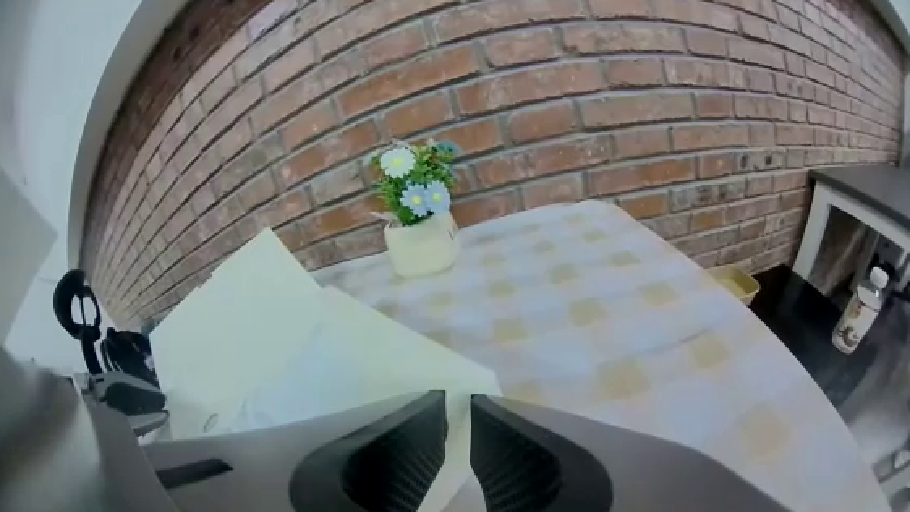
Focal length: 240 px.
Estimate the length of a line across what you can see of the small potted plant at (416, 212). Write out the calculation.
True span ~ 17.6 cm
Edges: (416, 145), (416, 276)
Apparent span = 276 - 145 = 131 px
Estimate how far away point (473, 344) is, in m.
0.220
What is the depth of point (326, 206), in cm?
42.3
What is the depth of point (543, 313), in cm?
22.5
